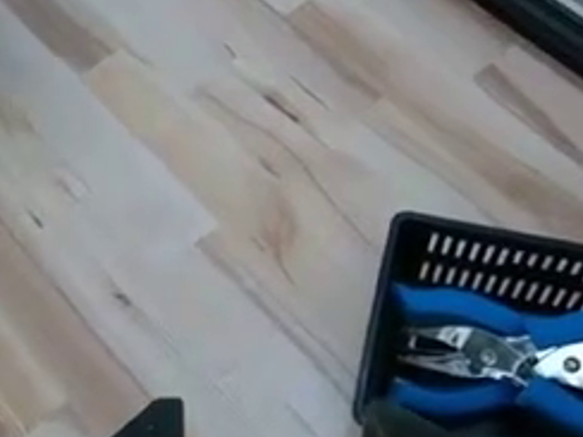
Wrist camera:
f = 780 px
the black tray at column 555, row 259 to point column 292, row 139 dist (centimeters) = 17.4
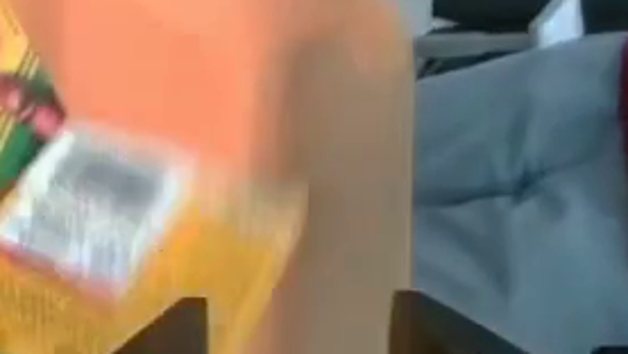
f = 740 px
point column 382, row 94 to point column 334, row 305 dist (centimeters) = 7.7
